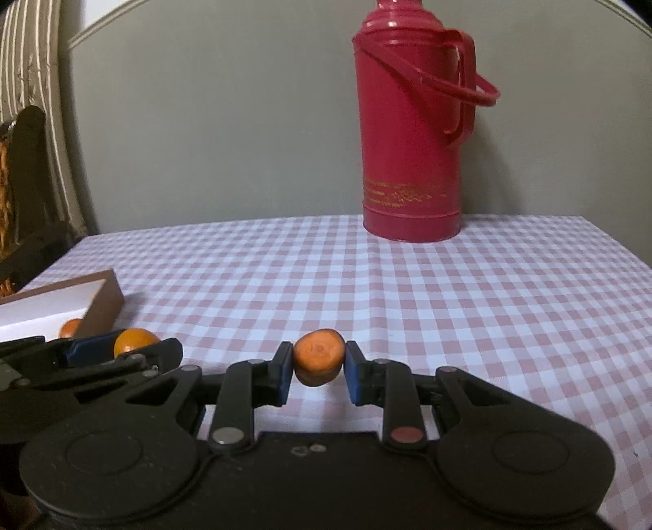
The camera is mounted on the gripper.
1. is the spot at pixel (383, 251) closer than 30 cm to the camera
no
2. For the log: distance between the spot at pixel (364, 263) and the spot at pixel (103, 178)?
65.8 cm
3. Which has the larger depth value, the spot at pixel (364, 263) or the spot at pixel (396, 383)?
the spot at pixel (364, 263)
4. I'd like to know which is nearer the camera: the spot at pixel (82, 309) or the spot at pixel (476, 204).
the spot at pixel (82, 309)
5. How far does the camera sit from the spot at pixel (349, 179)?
51.2 cm
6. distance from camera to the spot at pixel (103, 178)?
57.7 cm
